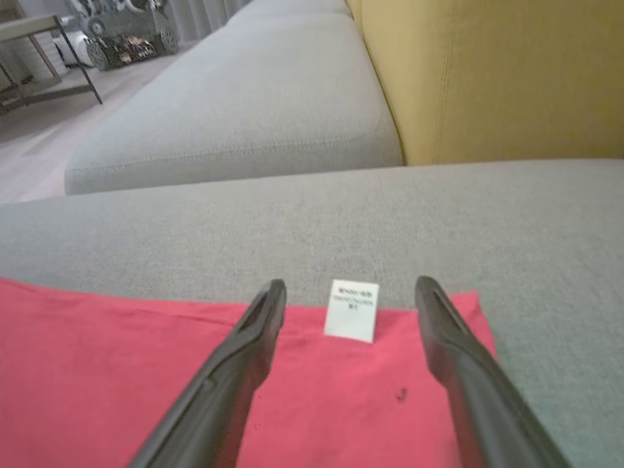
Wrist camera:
> Between the garment at (60, 368) and the yellow upholstered backrest at (521, 79), which is further from where the shot was taken?
The yellow upholstered backrest
> Width across the white tag, please.
3 cm
> Measure the garment at (60, 368) to the yellow upholstered backrest at (521, 79), straight line.
49 cm
> Give me the depth of the white tag.
19 cm
